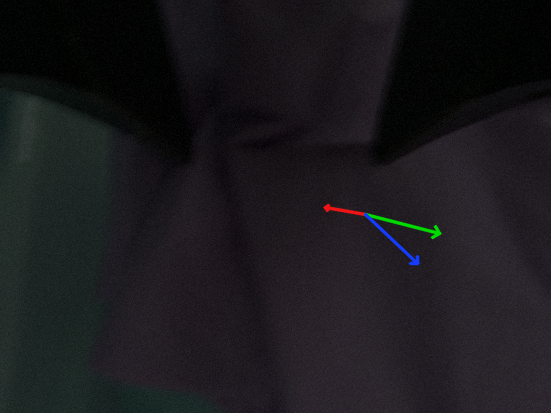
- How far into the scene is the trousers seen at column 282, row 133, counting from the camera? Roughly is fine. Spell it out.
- fifteen centimetres
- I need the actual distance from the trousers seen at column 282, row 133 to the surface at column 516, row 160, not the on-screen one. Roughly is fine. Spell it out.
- eleven centimetres
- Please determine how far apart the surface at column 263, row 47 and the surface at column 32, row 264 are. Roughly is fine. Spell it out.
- sixteen centimetres
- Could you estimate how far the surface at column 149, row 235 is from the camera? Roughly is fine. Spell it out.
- fourteen centimetres
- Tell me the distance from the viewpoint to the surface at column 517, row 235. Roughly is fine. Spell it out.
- fourteen centimetres
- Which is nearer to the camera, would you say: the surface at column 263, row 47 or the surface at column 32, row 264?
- the surface at column 263, row 47
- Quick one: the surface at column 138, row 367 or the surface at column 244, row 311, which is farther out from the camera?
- the surface at column 244, row 311
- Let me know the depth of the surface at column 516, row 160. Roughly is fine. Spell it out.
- fifteen centimetres
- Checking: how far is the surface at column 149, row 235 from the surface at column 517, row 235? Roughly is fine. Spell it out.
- sixteen centimetres
